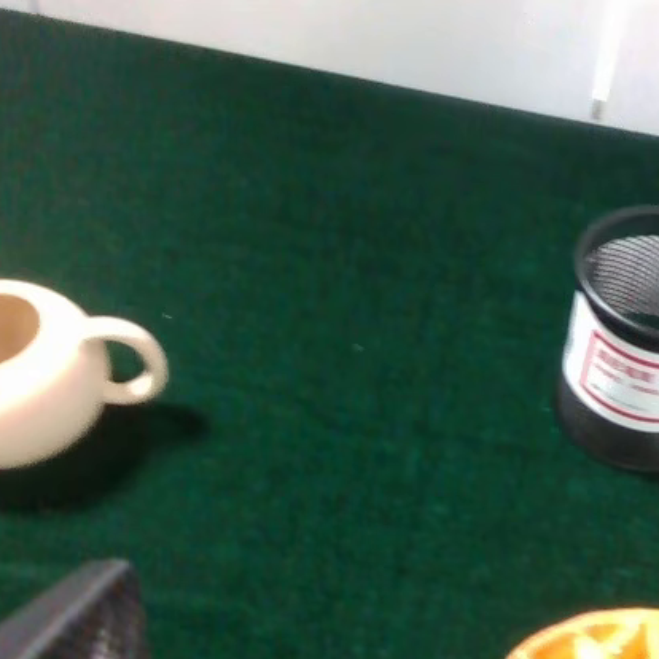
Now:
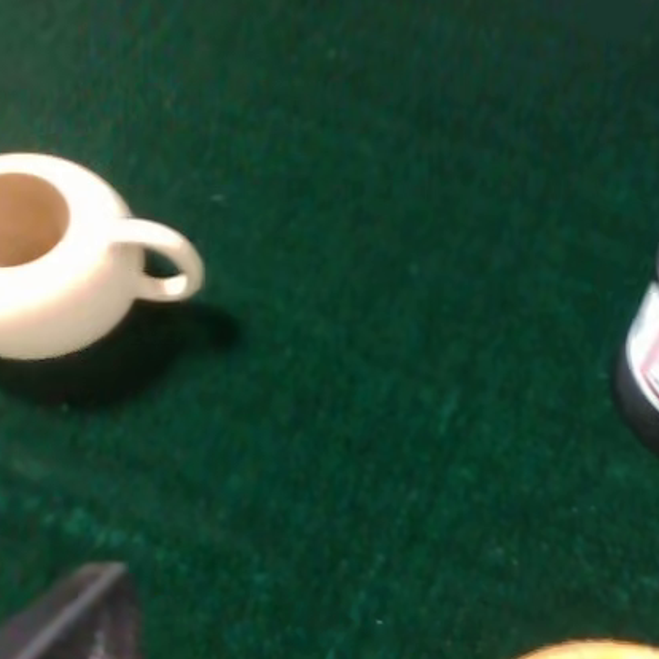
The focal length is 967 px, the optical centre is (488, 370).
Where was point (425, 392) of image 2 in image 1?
[389, 447]
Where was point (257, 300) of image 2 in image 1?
[218, 394]
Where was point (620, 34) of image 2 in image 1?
[502, 150]
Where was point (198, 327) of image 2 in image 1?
[166, 424]
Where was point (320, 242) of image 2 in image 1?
[270, 340]
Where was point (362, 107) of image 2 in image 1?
[289, 231]
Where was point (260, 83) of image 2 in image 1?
[194, 224]
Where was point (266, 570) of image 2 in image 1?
[264, 622]
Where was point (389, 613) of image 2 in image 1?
[391, 642]
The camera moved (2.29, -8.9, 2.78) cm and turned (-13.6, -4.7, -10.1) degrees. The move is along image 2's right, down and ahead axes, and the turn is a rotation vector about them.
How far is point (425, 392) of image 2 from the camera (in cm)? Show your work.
Same point in image 1: (389, 447)
Lens distortion: small
With the camera's turn undone = (389, 447) rotated by (13.6, 4.7, 10.1) degrees = (476, 206)
Parallax in y = 206 - 392 = -186 px
Pixels from centre = 206 - 370 = -164 px
Depth = (focal length * move down - pixels from centre * move ahead) / parallax = (967 * (-8.9) - (-164) * 2.78) / (-186) = (-8606.3 - (-455.92)) / (-186) = -8150.38 / (-186) = 43.8 cm
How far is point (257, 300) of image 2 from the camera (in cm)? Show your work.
Same point in image 1: (218, 394)
Lens distortion: small
With the camera's turn undone = (218, 394) rotated by (13.6, 4.7, 10.1) degrees = (316, 122)
Parallax in y = 122 - 300 = -178 px
Pixels from centre = 122 - 370 = -248 px
Depth = (focal length * move down - pixels from centre * move ahead) / parallax = (967 * (-8.9) - (-248) * 2.78) / (-178) = (-8606.3 - (-689.44)) / (-178) = -7916.86 / (-178) = 44.5 cm
